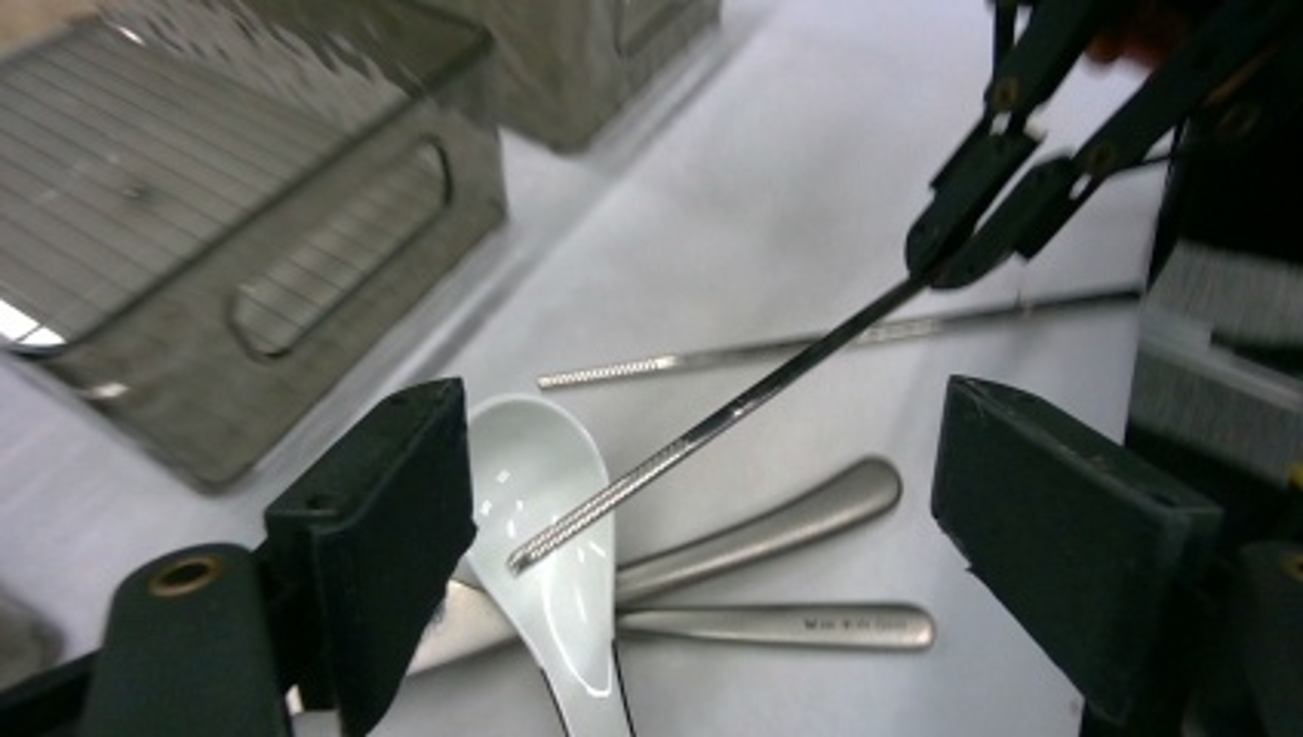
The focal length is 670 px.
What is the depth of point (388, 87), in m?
0.257
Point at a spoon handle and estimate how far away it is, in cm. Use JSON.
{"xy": [855, 495], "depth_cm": 20.9}
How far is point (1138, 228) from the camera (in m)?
0.296
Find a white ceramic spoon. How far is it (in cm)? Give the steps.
Pixel: (536, 459)
Edges: (476, 574), (614, 561)
Size in the image = √((614 − 476)² + (574 − 561)²) = 139 px
Physical size ≈ 3.5 cm
Depth = focal length × physical size / size in the image = 670 × 3.5 / 139 = 16.9 cm
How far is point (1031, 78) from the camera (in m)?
0.153
